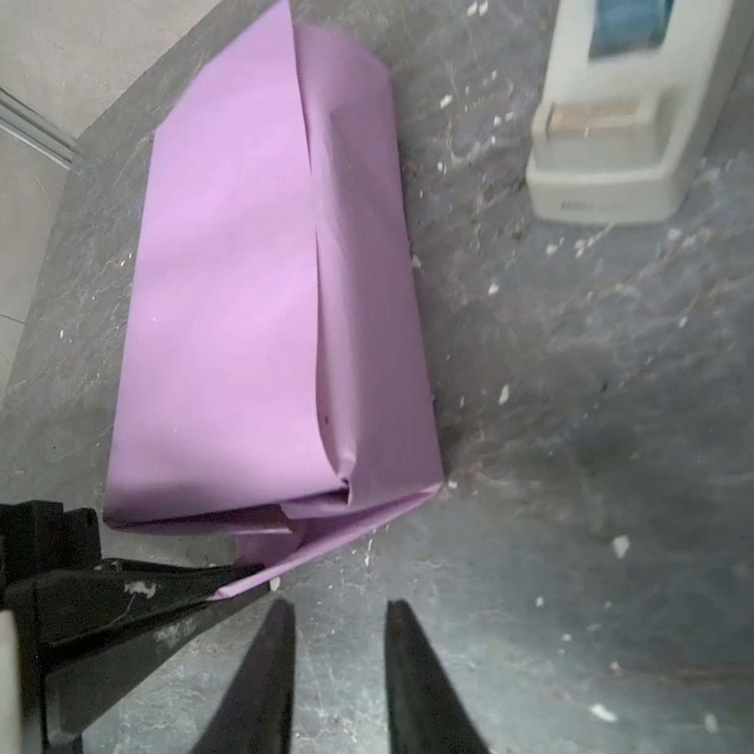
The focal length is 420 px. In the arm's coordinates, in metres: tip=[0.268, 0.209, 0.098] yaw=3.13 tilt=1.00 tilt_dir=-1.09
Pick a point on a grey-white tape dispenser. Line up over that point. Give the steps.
Grey-white tape dispenser: at (626, 117)
Spot straight below the gripper: (474, 590)
Gap right in the image ≈ 0.080 m
Gap up in the image ≈ 0.128 m
Image right, in the arm's axes = (cos(yaw), sin(yaw)) = (cos(3.13), sin(3.13)) = (-1.000, 0.012)
Image up, in the arm's axes = (-sin(yaw), cos(yaw)) = (-0.012, -1.000)
Move = gap right × image right + gap up × image up = 0.080 × (-1.000, 0.012) + 0.128 × (-0.012, -1.000) = (-0.082, -0.127) m
Goal = tip + move = (0.268, 0.209) + (-0.082, -0.127) = (0.186, 0.082) m
Distance to move = √((-0.082)² + (-0.127)²) = 0.151 m
Lined up already (within 0.02 m)? 0.151 ≥ 0.02, so no
